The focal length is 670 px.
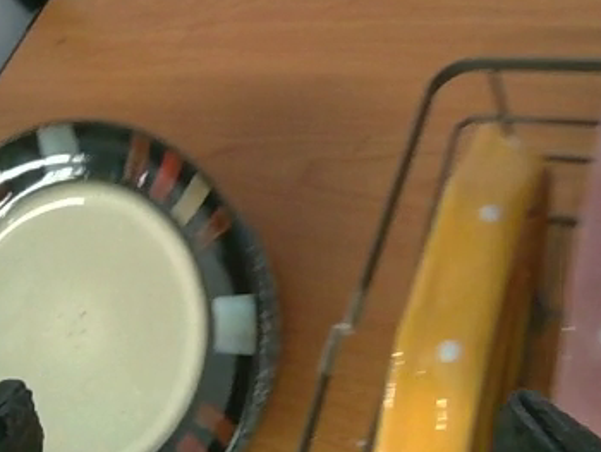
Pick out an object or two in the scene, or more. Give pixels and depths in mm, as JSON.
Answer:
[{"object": "lifted plate", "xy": [79, 329], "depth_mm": 365}]

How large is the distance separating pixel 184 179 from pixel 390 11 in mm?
272

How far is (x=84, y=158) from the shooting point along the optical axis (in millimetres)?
374

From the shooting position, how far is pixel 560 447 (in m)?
0.076

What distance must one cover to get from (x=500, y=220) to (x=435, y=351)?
1.94 inches

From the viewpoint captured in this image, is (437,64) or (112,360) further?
(437,64)

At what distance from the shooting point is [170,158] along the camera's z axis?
0.362 metres

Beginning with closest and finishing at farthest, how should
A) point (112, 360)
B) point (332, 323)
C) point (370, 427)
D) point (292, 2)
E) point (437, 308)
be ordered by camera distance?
1. point (437, 308)
2. point (112, 360)
3. point (370, 427)
4. point (332, 323)
5. point (292, 2)

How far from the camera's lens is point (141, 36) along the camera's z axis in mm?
652

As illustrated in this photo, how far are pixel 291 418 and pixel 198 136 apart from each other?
0.251 m

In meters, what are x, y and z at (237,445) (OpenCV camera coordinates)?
(-0.033, 0.114, 0.357)

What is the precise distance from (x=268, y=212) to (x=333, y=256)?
6.6 cm

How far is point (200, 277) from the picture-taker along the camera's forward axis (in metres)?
0.358

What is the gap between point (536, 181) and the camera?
0.246 m

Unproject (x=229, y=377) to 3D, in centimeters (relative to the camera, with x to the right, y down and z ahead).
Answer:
(-3.7, 7.8, 35.4)

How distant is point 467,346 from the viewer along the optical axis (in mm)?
208

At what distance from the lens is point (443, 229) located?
219mm

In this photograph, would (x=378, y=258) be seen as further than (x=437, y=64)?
No
